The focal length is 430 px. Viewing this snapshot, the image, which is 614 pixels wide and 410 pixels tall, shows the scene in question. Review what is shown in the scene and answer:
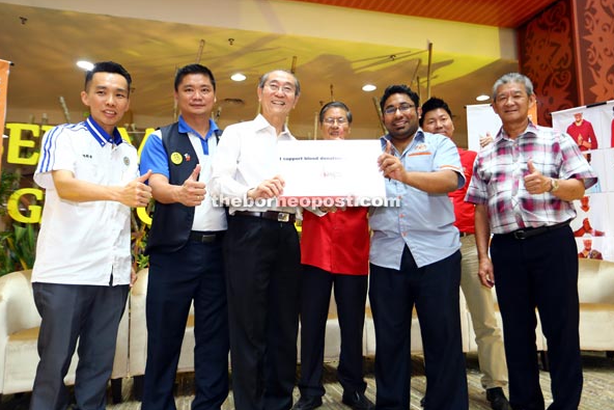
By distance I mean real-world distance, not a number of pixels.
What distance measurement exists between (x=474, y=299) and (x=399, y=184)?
39.6 inches

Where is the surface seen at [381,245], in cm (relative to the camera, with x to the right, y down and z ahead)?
(36, 20, 207)

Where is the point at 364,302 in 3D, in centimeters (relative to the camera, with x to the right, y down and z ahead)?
(34, 57, 252)

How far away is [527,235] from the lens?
6.70ft

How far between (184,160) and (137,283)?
53.5 inches

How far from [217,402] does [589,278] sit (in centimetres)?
332

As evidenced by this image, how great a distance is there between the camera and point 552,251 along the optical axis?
1.99 meters

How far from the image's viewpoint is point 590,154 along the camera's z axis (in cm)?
399

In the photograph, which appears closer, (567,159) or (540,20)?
(567,159)

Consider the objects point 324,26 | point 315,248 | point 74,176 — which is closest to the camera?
point 74,176

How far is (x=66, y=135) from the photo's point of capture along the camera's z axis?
188 cm

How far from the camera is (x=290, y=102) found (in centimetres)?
206

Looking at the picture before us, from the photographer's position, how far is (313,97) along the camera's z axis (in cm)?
779

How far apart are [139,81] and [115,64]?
5312 mm

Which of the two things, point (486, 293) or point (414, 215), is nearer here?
point (414, 215)

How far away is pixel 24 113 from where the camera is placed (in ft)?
26.2

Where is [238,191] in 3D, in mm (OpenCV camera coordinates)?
(-290, -57, 1803)

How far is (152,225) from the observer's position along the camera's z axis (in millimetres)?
2045

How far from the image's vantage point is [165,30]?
16.9 ft

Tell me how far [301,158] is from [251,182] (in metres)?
0.25

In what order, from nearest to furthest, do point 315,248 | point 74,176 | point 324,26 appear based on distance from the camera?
1. point 74,176
2. point 315,248
3. point 324,26

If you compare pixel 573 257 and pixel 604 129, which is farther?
pixel 604 129

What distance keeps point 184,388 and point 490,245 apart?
2.26 metres
